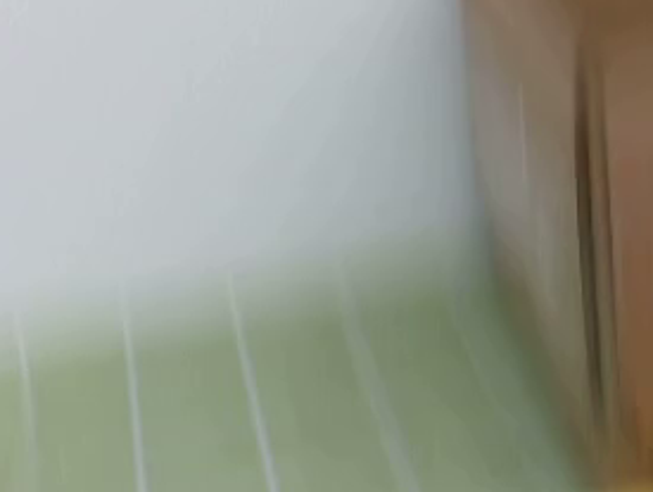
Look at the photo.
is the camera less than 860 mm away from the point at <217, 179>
yep
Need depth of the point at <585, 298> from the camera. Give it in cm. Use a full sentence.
Relative to the camera, the point at <585, 298> sits at a depth of 43.3 cm.
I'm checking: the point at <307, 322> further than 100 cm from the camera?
nope
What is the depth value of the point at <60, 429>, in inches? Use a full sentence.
From where the picture was taken, the point at <60, 429> is about 24.0 in away.
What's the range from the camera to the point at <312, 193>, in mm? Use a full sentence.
Seen from the camera, the point at <312, 193> lies at a depth of 661 mm.
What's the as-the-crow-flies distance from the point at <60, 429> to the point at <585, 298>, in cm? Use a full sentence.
The actual distance between the point at <60, 429> and the point at <585, 298> is close to 26.9 cm.
